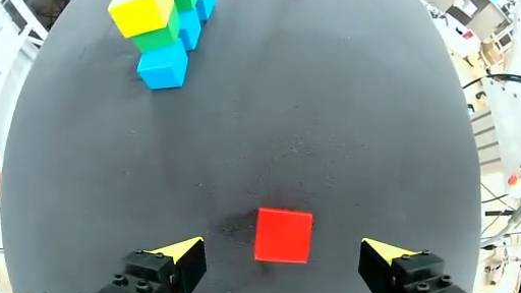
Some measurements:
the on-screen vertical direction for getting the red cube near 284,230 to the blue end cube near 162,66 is up
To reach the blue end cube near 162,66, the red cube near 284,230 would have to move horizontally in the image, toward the left.
